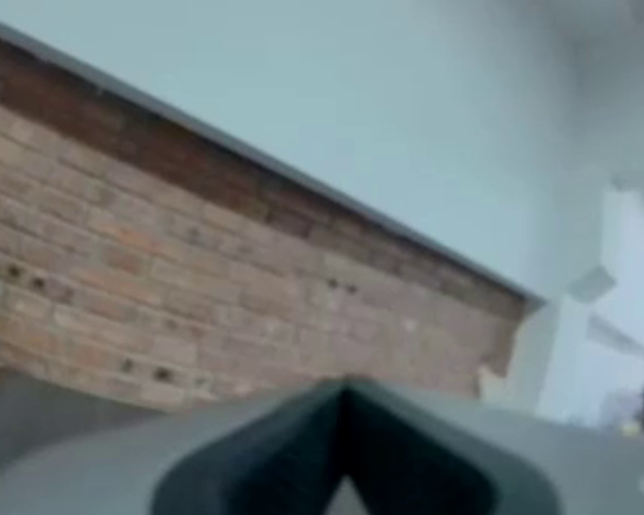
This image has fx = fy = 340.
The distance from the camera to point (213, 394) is 82 cm.
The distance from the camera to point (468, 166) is 107 cm.
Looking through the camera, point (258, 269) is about 86 cm away.
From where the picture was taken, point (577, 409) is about 201 cm away.
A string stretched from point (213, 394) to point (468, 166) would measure 103 cm.
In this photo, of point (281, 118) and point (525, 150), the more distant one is point (525, 150).
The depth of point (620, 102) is 135 cm.
